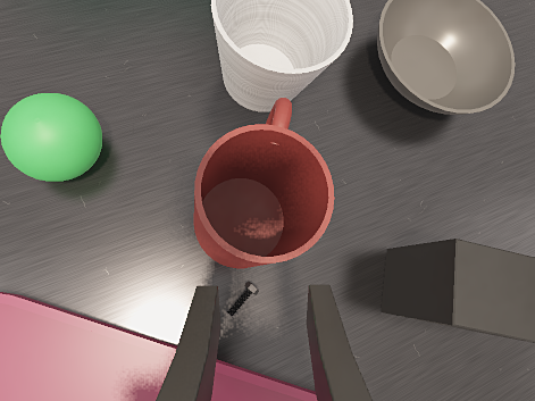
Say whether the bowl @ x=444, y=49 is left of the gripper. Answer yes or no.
No.
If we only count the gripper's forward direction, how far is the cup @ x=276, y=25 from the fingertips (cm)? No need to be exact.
Around 21 centimeters to go.
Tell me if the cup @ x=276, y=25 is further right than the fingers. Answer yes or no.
Yes.
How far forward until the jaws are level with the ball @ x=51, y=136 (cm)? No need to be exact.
10 centimeters more.
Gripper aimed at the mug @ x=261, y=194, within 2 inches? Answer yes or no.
Yes.
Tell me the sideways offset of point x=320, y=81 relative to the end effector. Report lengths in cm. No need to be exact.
From here, 5 centimeters right.
